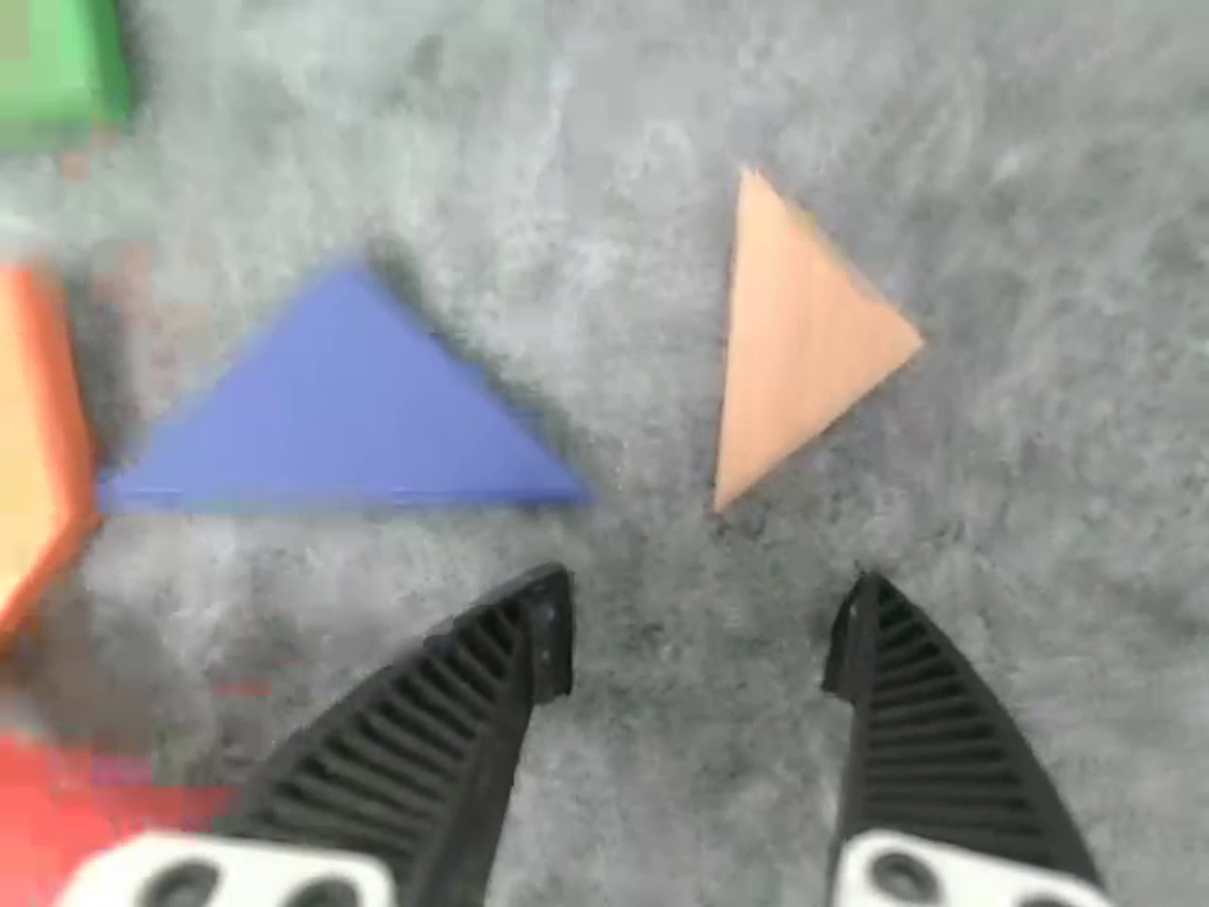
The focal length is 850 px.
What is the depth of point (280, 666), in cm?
12.0
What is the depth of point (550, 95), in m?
0.119
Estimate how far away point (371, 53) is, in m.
0.118
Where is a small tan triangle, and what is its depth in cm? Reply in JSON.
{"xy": [805, 339], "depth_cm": 11.3}
